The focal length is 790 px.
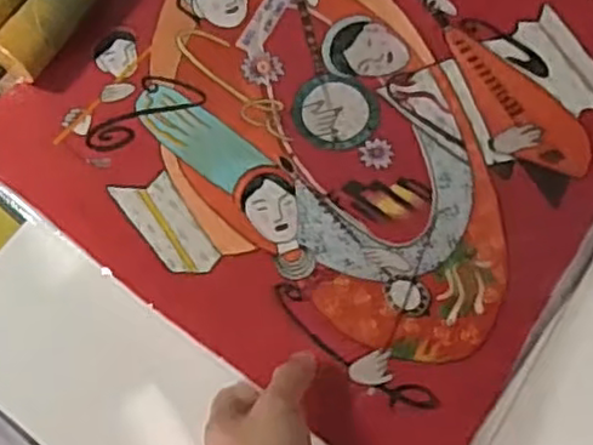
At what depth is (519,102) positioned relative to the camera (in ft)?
2.08

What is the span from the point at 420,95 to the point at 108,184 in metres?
0.25

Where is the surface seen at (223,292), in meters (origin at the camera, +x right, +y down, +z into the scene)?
(-0.050, 0.046, 0.533)

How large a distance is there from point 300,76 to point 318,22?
0.05 meters

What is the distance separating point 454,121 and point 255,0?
0.18 metres

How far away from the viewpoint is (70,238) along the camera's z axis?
52.7 cm

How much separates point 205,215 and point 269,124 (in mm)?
90

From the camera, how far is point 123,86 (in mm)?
583

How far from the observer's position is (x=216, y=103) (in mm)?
593

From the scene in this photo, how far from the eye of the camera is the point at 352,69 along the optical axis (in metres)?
0.62

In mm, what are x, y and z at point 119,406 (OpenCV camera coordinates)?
(-119, 122, 532)

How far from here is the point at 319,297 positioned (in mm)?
548

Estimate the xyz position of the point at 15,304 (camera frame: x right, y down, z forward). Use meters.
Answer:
(-0.191, 0.057, 0.522)

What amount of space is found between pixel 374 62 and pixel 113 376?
0.31m

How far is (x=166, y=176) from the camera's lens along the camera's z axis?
566 mm

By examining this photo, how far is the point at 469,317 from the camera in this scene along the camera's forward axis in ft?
1.86

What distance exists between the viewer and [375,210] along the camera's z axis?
1.924 ft

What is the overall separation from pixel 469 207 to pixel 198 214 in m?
0.20

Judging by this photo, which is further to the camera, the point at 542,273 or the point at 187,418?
the point at 542,273

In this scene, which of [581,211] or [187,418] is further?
[581,211]
